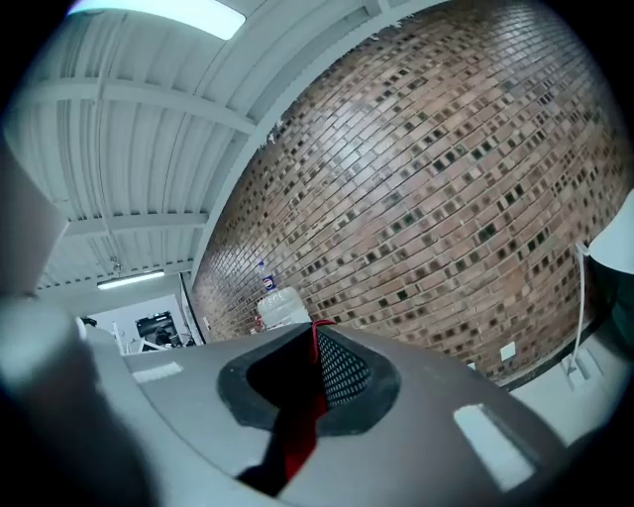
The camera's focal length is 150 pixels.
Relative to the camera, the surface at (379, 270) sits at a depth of 732 mm.
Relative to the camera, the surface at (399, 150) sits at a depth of 594 mm.
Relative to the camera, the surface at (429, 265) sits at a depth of 599 mm.
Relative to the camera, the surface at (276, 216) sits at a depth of 1079 mm.
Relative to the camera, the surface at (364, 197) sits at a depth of 729 mm.
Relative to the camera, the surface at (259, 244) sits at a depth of 1233 mm.
